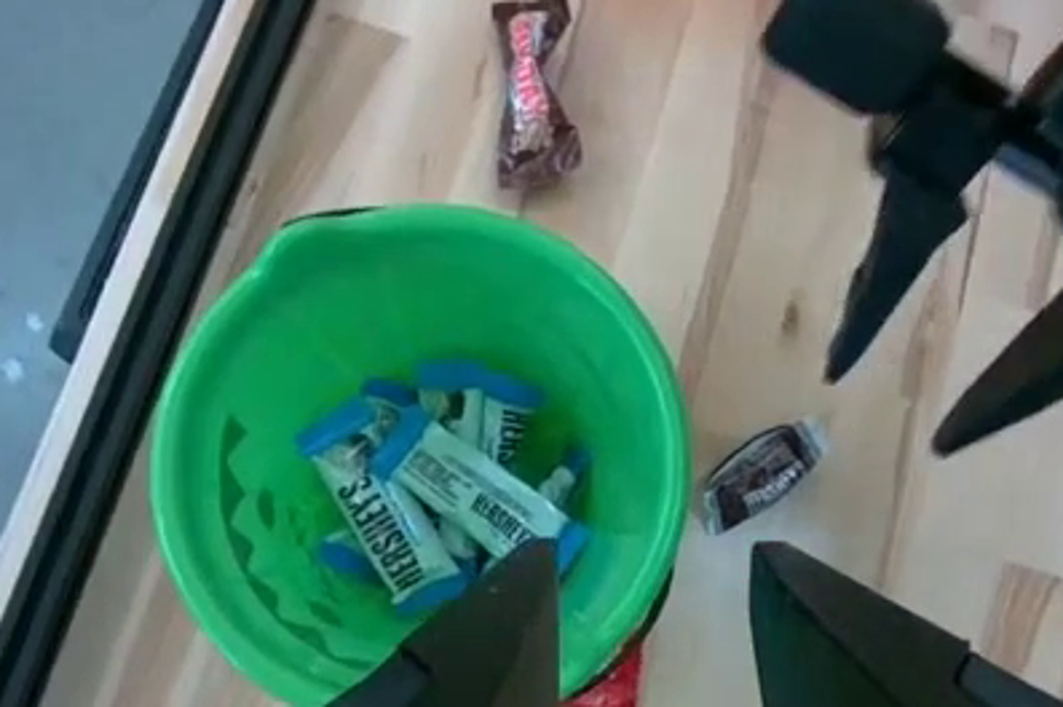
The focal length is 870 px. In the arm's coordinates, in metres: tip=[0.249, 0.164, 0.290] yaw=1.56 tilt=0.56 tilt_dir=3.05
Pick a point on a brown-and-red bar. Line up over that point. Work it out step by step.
Brown-and-red bar: pixel (536, 95)
Spot straight below the gripper: (589, 597)
Offset right in the picture ≈ -0.020 m
Offset up in the picture ≈ 0.233 m
Picture right, in the arm's axes = (cos(yaw), sin(yaw)) = (cos(1.56), sin(1.56)) = (0.011, 1.000)
Picture up, in the arm's axes = (-sin(yaw), cos(yaw)) = (-1.000, 0.011)
Move = offset right × picture right + offset up × picture up = -0.020 × (0.011, 1.000) + 0.233 × (-1.000, 0.011) = (-0.233, -0.017) m
New position = tip + move = (0.249, 0.164) + (-0.233, -0.017) = (0.016, 0.147) m
Distance to move = √((-0.233)² + (-0.017)²) = 0.234 m
Lined up before moving (within 0.02 m)? 0.234 ≥ 0.02, so no
